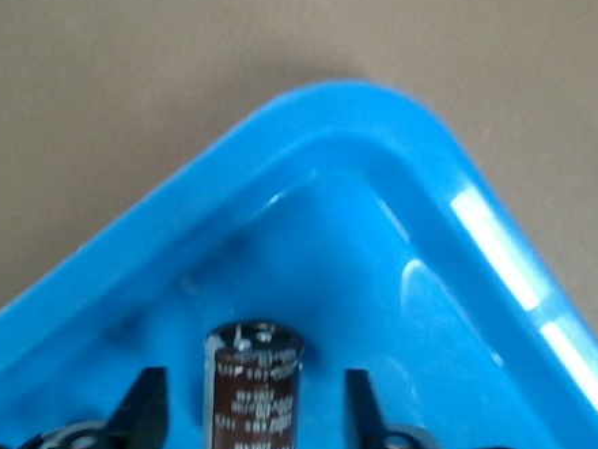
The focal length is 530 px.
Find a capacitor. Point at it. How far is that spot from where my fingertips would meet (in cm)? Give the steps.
Where the fingertips would meet: pixel (254, 413), depth ~ 16.4 cm
Capacitor: pixel (253, 357), depth ~ 13.6 cm
Ahead = object depth - fingertip depth = 13.6 - 16.4 = -2.8 cm
Right of the fingertips ~ 0.2 cm
Down from the fingertips ~ -2.5 cm
Distance = sqrt(ahead**2 + right**2 + down**2) = sqrt((-2.8)**2 + 0.2**2 + (-2.5)**2) = 3.8 cm
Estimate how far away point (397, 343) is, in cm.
16.8
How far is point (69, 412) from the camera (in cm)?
17.7
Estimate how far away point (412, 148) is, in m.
0.133
